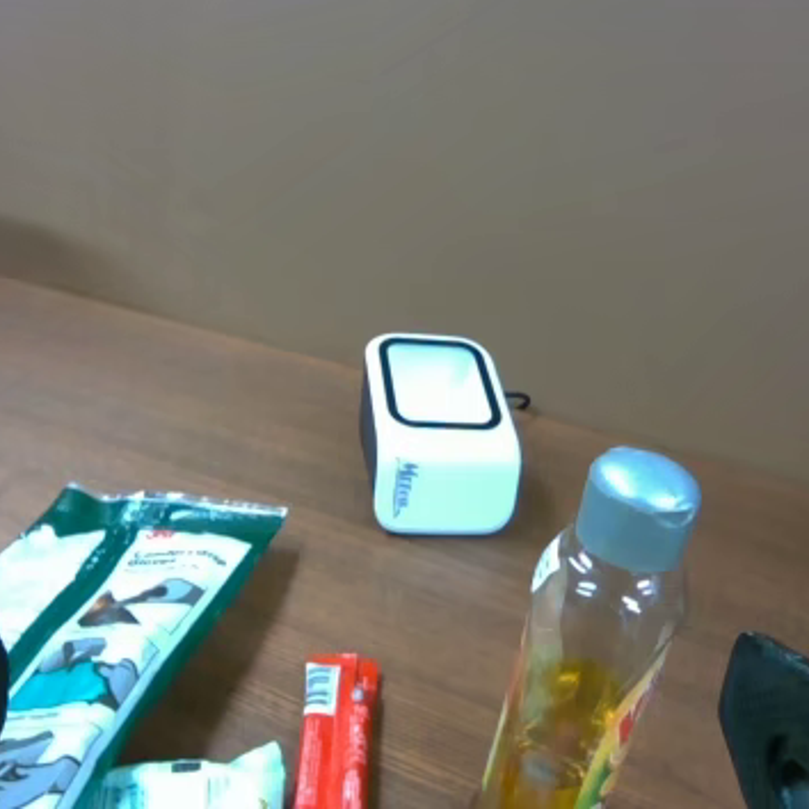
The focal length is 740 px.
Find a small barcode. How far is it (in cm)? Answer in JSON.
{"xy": [323, 675], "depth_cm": 32.8}
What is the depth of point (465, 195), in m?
0.596
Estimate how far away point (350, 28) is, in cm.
58.1
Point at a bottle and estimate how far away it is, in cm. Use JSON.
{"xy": [609, 602], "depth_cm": 20.8}
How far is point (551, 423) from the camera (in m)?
0.619
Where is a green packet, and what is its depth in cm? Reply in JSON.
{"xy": [106, 593], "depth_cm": 34.1}
